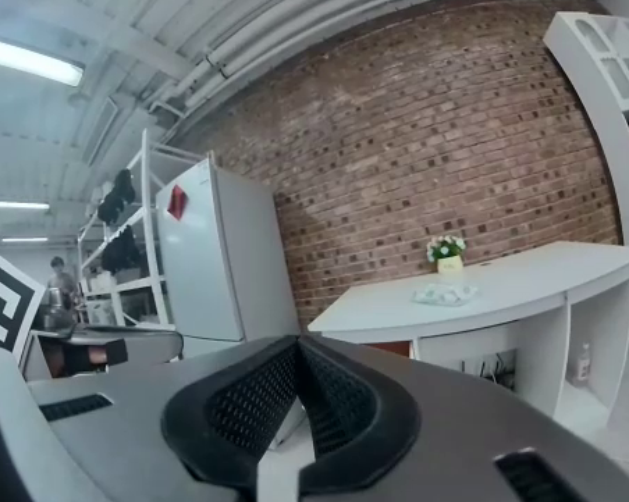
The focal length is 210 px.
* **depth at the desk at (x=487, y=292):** 585 mm
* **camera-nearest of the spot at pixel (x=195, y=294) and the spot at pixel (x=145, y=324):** The spot at pixel (x=195, y=294)
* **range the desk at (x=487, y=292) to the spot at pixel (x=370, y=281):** 675 mm
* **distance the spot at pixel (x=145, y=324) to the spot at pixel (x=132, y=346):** 1746 mm
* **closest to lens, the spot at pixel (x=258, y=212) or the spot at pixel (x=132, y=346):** The spot at pixel (x=132, y=346)
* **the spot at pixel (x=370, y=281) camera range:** 1215 mm
